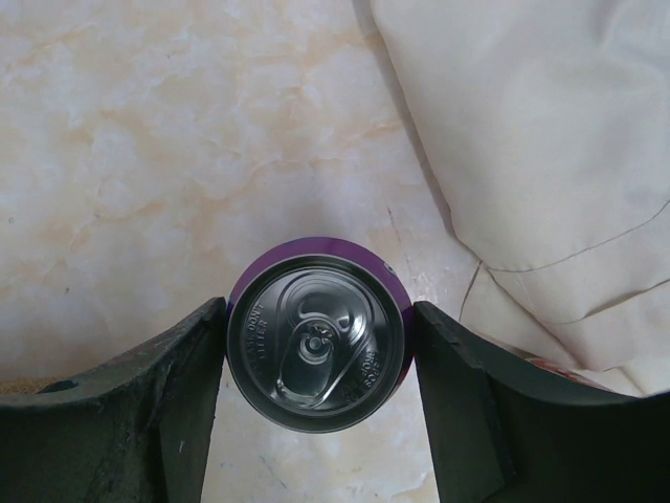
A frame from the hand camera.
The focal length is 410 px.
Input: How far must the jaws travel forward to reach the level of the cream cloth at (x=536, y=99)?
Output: 102 millimetres in the pointing direction.
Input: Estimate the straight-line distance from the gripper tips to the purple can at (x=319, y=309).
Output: 23 millimetres from the fingertips.
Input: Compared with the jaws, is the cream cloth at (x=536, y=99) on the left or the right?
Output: My answer: right.
